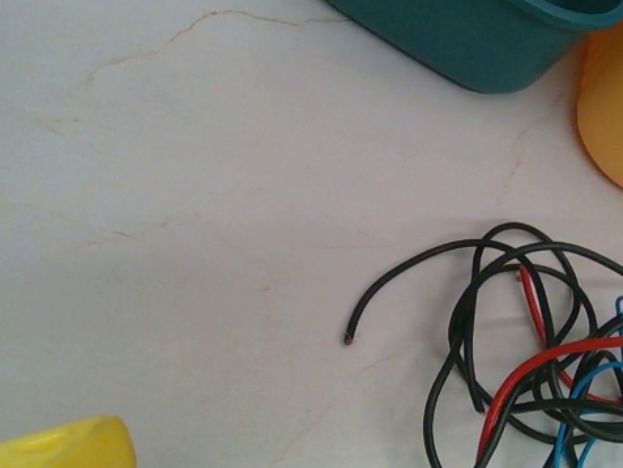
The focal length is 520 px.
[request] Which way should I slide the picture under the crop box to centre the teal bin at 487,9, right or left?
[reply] left
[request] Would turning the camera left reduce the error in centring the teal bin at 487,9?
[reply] no
